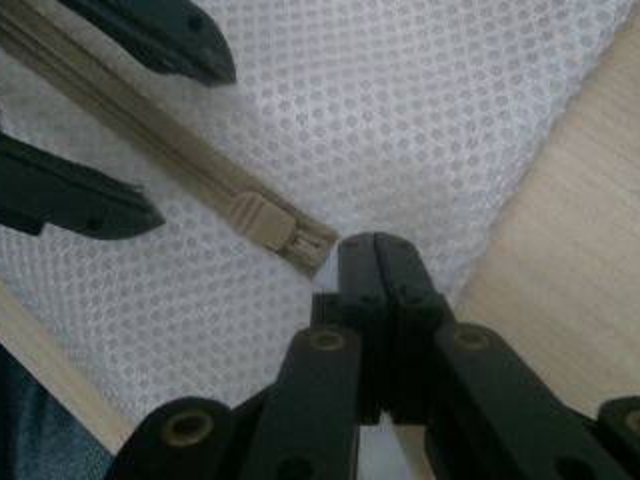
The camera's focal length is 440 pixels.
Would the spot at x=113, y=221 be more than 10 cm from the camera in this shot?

No.

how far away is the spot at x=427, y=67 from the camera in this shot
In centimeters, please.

~10 cm.

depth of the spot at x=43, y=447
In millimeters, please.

~176 mm.

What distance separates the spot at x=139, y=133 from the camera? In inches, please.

~5 in.

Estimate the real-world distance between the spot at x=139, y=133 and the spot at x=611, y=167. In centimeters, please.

~12 cm.

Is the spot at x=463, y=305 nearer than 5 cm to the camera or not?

No.

